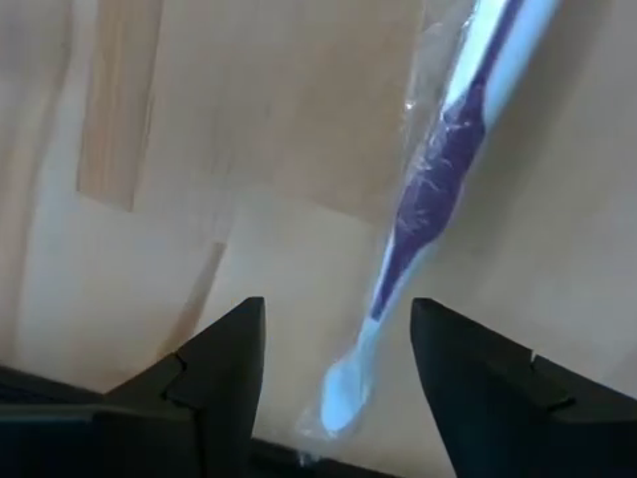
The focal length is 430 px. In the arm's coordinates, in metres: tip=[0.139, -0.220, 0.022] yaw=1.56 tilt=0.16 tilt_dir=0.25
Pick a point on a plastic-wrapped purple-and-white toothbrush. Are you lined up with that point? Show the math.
Plastic-wrapped purple-and-white toothbrush: pixel (427, 214)
Spot straight below the gripper: (331, 285)
Gap right in the image ≈ 0.021 m
Gap up in the image ≈ 0.026 m
Image right, in the arm's axes = (cos(yaw), sin(yaw)) = (cos(1.56), sin(1.56)) = (0.011, 1.000)
Image up, in the arm's axes = (-sin(yaw), cos(yaw)) = (-1.000, 0.011)
Move = gap right * image right + gap up * image up = 0.021 * (0.011, 1.000) + 0.026 * (-1.000, 0.011) = (-0.026, 0.021) m
Goal = tip + move = (0.139, -0.220) + (-0.026, 0.021) = (0.113, -0.199) m
Length of the move = sqrt((-0.026)^2 + 0.021^2) = 0.033 m
Lined up (within 0.02 m)? 0.033 >= 0.02, so no
